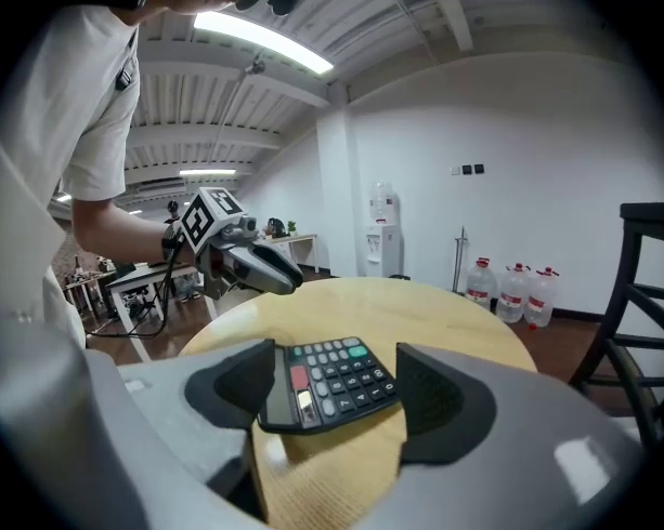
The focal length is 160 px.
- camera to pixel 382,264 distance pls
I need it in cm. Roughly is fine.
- Roughly 172cm.
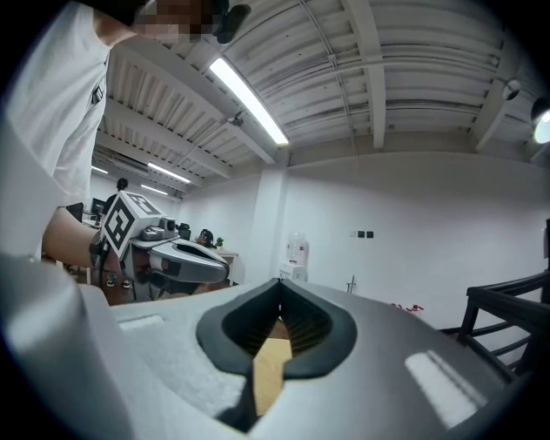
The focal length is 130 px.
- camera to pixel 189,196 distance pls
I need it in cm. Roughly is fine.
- Roughly 488cm.
